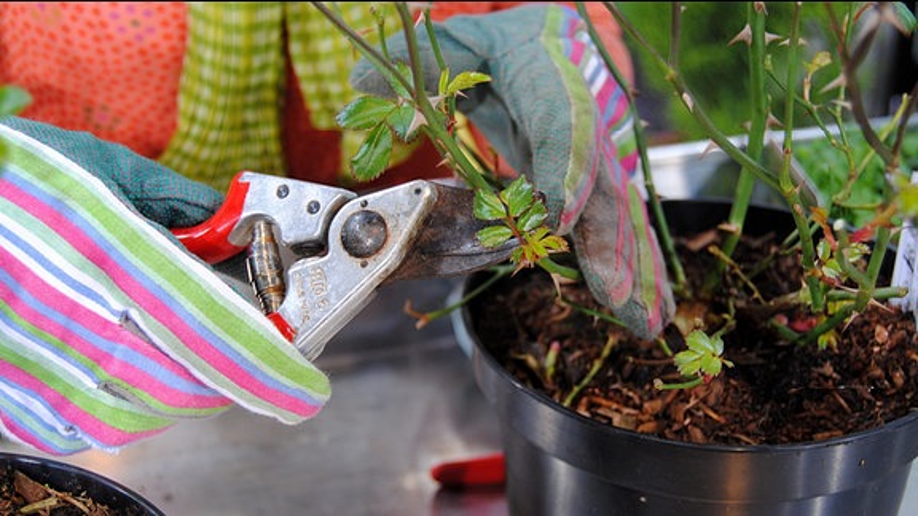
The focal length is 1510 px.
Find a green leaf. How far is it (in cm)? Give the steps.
Position in the image: (364, 113)
Edges: (335, 120), (396, 105)
Size in the image = √((396 − 335)² + (120 − 105)²) = 63 px
Real size ≈ 2.4 cm
Distance = focal length × real size ÷ size in the image = 1510 × 2.4 ÷ 63 = 57.5 cm
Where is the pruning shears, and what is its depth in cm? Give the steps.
Position in the image: (338, 246)
Edges: (192, 252), (510, 246)
Size in the image = √((510 − 192)² + (252 − 246)²) = 318 px
Real size ≈ 13.5 cm
Distance = focal length × real size ÷ size in the image = 1510 × 13.5 ÷ 318 = 64.1 cm
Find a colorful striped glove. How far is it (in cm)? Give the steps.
Position in the image: (558, 142)
Edges: (475, 18), (670, 314)
Size in the image = √((670 − 475)² + (314 − 18)²) = 354 px
Real size ≈ 16.6 cm
Distance = focal length × real size ÷ size in the image = 1510 × 16.6 ÷ 354 = 70.8 cm
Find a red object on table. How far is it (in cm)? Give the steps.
Position in the image: (470, 472)
Edges: (431, 475), (504, 470)
Size in the image = √((504 − 431)² + (475 − 470)²) = 73 px
Real size ≈ 4.1 cm
Distance = focal length × real size ÷ size in the image = 1510 × 4.1 ÷ 73 = 84.8 cm
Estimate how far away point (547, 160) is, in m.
0.67
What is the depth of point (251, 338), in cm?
60.6
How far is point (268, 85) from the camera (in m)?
1.06
